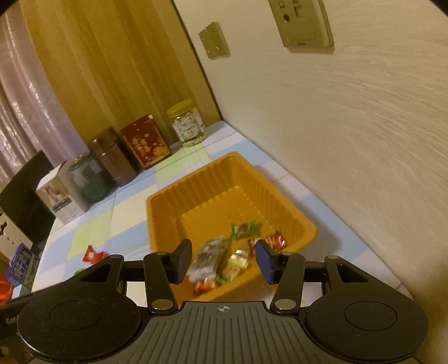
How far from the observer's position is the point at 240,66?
1.214 feet

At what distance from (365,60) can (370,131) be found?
72 mm

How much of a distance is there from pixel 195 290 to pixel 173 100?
2.052 ft

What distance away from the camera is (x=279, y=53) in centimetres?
23.2

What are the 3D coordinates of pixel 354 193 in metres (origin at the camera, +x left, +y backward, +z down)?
(-0.175, -0.237, -0.001)

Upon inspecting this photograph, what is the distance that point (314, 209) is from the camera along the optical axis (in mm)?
332

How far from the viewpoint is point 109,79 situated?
1.825ft

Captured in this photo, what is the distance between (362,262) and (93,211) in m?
0.764

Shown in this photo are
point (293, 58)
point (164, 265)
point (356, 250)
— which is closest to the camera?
point (164, 265)

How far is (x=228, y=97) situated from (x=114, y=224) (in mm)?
484

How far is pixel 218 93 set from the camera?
65.2cm

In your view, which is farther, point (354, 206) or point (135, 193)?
point (135, 193)

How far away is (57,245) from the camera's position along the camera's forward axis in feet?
1.817

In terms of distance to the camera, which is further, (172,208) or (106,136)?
(106,136)

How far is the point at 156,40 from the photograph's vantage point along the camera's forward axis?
53.6 centimetres

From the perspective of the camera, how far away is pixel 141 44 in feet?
1.735

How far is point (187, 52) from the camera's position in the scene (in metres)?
0.593

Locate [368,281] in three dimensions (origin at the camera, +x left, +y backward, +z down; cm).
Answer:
(-5.6, -6.2, 3.4)

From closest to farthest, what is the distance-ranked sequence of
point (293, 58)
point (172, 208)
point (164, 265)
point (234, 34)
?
point (164, 265) < point (293, 58) < point (234, 34) < point (172, 208)

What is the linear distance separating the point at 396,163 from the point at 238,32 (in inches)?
12.77

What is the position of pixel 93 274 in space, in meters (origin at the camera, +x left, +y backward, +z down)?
(0.053, -0.069, 0.033)

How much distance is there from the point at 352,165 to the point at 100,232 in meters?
0.608

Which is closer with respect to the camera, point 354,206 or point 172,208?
point 354,206
